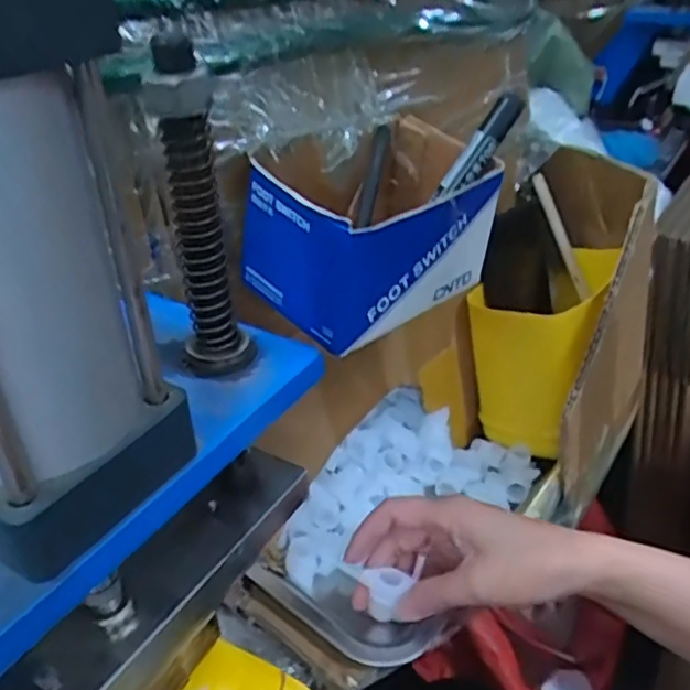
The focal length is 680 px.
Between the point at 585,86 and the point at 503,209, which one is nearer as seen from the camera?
the point at 503,209

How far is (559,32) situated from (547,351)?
1.931 feet

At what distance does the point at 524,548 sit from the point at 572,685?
60.7 cm

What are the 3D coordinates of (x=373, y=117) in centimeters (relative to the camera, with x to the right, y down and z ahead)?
(1.6, -13.2, 39.6)

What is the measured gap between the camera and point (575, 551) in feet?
1.298

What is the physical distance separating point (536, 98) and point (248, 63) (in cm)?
81.2

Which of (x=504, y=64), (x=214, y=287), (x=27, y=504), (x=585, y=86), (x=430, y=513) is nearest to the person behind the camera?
(x=27, y=504)

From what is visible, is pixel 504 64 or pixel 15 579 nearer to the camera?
pixel 15 579

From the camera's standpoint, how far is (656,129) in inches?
48.32

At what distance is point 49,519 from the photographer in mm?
213

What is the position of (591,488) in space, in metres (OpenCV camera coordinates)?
(0.189, 0.110, 0.523)

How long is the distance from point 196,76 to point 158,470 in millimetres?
142

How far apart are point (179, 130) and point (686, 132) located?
1.231 m

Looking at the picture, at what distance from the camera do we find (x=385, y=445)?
1.786ft

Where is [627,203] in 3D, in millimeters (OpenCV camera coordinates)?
(230, -115, 555)

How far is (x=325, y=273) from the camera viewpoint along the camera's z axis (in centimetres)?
32.0

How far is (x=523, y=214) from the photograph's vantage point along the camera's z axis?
0.586 metres

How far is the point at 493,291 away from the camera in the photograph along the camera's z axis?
0.568 m

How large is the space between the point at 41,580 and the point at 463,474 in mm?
373

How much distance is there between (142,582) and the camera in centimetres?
30.9

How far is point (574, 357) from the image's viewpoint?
20.64 inches

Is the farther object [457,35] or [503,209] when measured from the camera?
[503,209]

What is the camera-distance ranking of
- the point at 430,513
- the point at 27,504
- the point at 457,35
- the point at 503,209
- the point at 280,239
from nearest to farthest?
the point at 27,504, the point at 280,239, the point at 430,513, the point at 457,35, the point at 503,209
